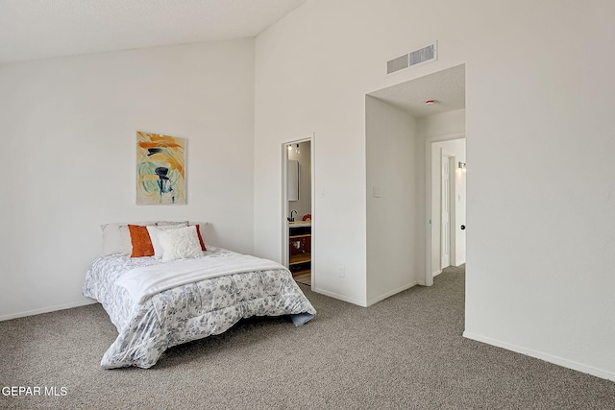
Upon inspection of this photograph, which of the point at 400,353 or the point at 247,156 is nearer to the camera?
the point at 400,353

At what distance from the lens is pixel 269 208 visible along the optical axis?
4832mm

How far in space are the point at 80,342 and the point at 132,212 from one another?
1708mm

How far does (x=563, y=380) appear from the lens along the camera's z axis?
2.10 m

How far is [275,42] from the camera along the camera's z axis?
4.69 meters

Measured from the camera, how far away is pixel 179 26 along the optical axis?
12.5 feet

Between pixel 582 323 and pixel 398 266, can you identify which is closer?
pixel 582 323

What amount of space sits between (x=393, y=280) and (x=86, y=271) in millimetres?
3593

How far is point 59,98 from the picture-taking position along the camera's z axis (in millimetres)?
3459

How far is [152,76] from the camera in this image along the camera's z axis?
4.12 m

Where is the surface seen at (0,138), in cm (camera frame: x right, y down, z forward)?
(-298, -64, 313)

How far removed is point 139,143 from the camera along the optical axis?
4016 mm

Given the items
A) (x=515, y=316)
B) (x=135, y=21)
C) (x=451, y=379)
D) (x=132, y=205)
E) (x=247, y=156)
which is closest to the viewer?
(x=451, y=379)

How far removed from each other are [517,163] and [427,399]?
1.83 meters

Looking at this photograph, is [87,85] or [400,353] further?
[87,85]

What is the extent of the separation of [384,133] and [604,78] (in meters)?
1.99

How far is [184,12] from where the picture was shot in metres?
3.57

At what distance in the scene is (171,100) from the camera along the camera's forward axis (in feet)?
14.1

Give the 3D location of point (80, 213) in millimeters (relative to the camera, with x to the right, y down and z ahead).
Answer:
(-2543, 97, 3605)

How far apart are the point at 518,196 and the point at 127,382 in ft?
10.0

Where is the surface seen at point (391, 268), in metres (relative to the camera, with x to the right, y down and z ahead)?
(1.04, 0.78, 3.98)

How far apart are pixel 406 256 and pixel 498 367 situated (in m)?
2.07

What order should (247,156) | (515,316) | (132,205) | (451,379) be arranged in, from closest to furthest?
(451,379) < (515,316) < (132,205) < (247,156)
